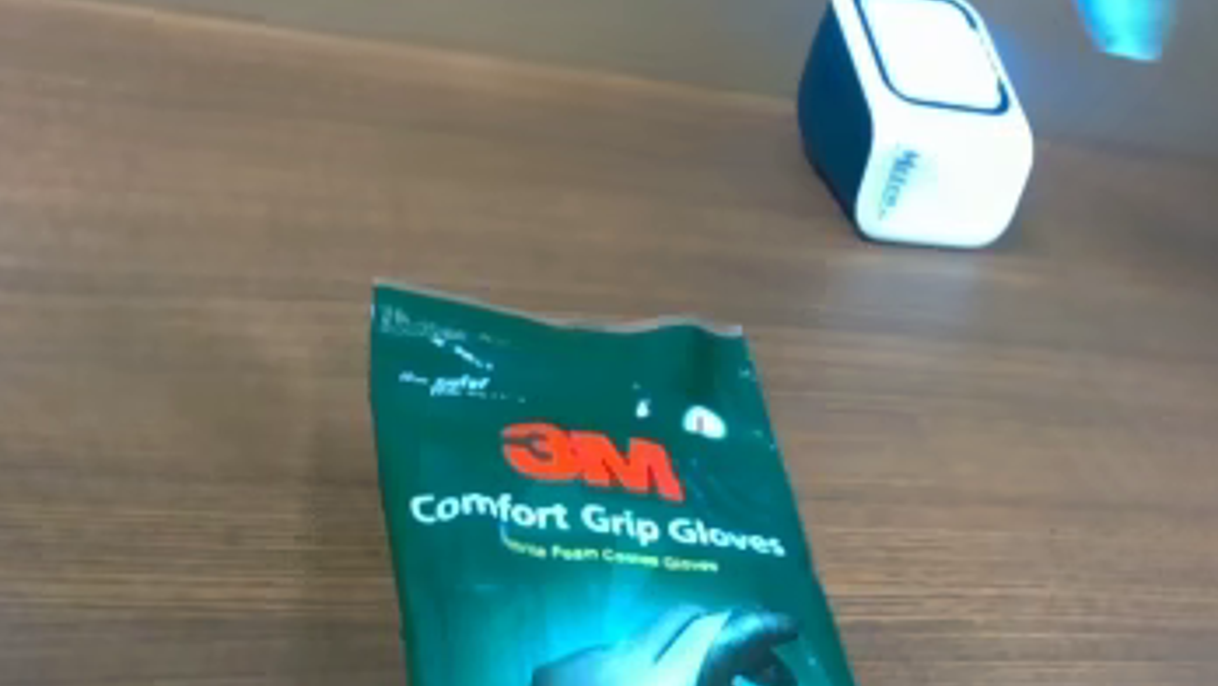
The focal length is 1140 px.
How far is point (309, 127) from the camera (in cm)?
51.0
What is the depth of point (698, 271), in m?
0.49
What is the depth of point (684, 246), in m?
0.51
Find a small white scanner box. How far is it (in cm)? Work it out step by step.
Pixel: (908, 110)
Opposite edges: (798, 100), (1028, 125)
Size in pixels = √((1028 - 798)² + (125 - 100)²) = 231 px
True size ≈ 11.5 cm
Depth = focal length · true size / size in pixels = 1140 · 11.5 / 231 = 56.8 cm
